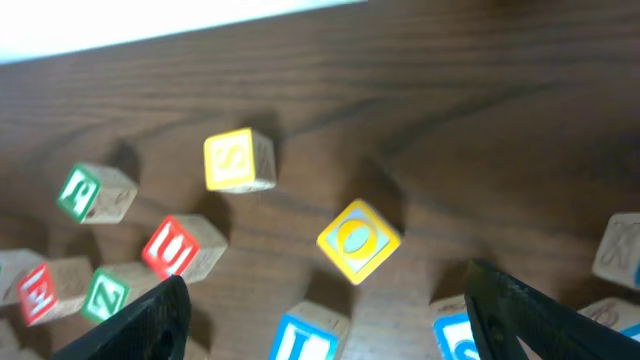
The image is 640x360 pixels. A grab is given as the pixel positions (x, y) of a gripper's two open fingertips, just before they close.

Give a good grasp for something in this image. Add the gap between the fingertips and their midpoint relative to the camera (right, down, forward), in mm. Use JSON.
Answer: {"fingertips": [[174, 209], [219, 291]], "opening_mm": 62, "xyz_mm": [-76, 45, 206]}

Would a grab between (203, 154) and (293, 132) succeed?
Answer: Yes

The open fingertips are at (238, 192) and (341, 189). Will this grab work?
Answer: No

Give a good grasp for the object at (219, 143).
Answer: [[238, 233], [276, 104]]

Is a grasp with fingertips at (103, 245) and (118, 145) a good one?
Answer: Yes

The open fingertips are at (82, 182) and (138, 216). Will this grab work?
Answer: Yes

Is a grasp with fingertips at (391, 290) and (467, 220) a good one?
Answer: No

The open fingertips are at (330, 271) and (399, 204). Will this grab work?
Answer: Yes

